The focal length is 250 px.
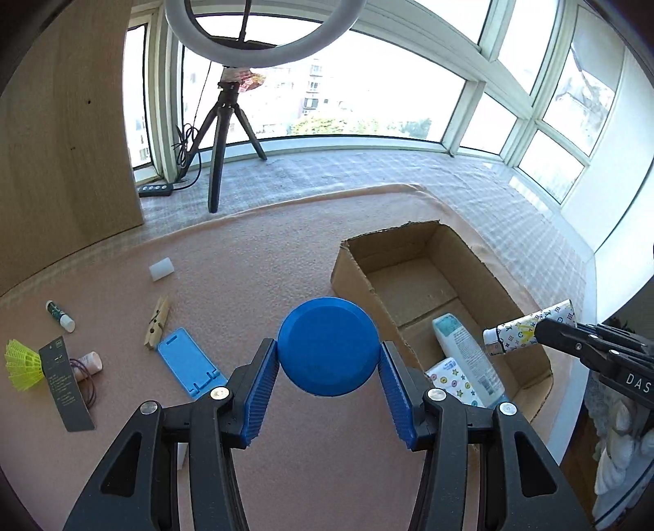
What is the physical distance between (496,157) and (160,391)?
5.235 feet

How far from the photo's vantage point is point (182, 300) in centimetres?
23.9

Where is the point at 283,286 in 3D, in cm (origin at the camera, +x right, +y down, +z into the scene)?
(-5.0, 0.8, 27.6)

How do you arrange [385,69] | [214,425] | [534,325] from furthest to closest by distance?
[385,69] → [534,325] → [214,425]

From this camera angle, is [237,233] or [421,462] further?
[237,233]

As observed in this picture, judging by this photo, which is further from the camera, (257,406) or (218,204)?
(218,204)

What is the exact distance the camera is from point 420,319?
278 millimetres

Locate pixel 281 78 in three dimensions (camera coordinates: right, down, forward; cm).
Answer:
(-9.7, -41.2, 39.0)

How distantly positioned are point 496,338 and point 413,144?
722mm

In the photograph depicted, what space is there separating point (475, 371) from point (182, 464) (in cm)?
28.4

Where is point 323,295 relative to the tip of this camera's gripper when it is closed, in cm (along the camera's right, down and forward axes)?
(-0.5, -1.6, 14.9)

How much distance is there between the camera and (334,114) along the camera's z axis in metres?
0.520

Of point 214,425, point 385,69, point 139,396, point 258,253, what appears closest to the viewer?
point 214,425

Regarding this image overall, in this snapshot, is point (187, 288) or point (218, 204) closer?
point (187, 288)

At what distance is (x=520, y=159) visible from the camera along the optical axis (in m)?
1.053

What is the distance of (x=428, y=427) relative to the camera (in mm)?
66

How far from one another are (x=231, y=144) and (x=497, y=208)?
27.50 inches

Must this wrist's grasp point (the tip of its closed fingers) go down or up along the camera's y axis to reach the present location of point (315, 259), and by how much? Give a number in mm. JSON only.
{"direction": "up", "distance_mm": 59}

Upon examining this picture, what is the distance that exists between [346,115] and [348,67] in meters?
0.133

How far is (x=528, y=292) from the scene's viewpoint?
373 mm

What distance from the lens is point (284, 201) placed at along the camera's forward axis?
37.6cm

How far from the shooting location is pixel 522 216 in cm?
61.1

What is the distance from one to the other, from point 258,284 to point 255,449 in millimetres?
171

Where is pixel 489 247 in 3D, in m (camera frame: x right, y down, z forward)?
(0.315, -0.060, 0.415)

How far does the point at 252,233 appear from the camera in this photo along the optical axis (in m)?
0.318

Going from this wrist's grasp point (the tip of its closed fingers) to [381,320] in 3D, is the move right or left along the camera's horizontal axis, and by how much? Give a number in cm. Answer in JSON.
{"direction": "right", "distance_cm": 4.6}

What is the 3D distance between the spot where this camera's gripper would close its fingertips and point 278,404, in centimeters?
10.9
